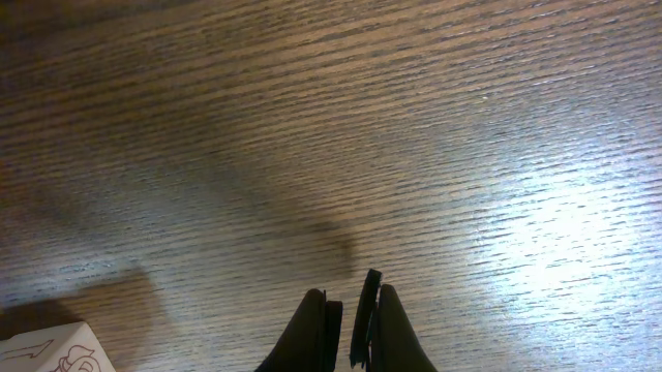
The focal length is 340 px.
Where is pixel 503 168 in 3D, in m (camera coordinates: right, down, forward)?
(0.052, -0.005, 0.099)

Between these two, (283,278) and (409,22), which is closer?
(409,22)

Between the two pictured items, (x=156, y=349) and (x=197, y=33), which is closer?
(x=197, y=33)

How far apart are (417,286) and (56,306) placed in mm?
128

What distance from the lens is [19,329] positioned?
0.122 m

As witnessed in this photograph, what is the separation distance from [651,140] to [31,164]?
184mm

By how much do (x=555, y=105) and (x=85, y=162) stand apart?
13.9 centimetres

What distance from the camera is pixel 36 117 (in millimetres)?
98

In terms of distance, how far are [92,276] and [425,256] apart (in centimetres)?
11.3

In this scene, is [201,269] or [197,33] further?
[201,269]

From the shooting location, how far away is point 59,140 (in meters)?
0.100

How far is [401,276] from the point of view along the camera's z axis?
0.364 feet

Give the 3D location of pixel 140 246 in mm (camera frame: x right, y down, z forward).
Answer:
(-62, 20, 110)

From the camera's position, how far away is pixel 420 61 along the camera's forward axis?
90 mm

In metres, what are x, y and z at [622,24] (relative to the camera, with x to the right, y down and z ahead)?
(0.076, -0.042, 0.086)

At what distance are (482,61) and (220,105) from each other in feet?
0.240

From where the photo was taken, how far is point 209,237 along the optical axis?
0.356ft

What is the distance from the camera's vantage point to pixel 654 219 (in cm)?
10.2

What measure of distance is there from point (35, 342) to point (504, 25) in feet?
0.582

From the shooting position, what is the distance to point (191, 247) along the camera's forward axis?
110 millimetres

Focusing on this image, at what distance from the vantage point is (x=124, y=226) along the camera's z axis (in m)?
0.108
